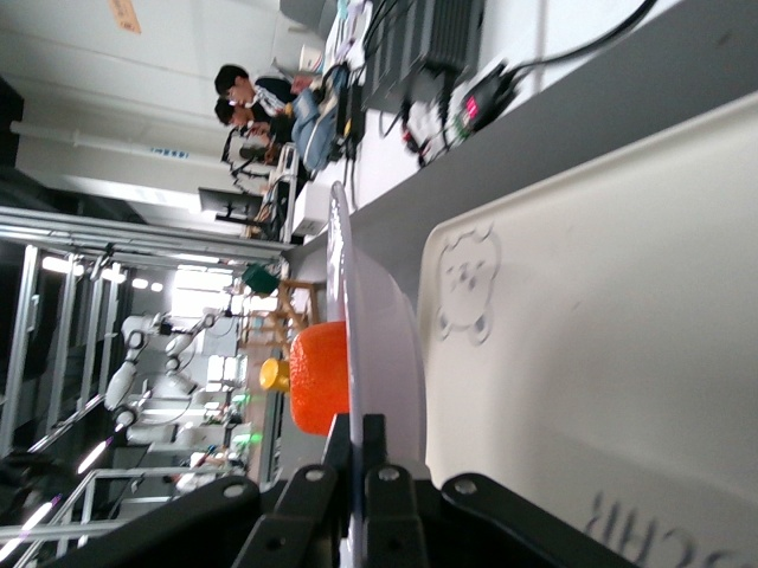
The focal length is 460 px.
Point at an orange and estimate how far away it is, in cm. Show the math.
Pixel: (320, 346)
Opposite edges: (317, 325), (320, 435)
Size in pixels = sqrt((320 - 317)^2 + (435 - 325)^2) = 110 px
Physical size ≈ 5.0 cm
Distance = focal length * physical size / size in pixels = 460 * 5.0 / 110 = 20.9 cm
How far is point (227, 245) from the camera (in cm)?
143.0
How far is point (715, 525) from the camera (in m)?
0.184
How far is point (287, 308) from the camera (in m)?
1.090
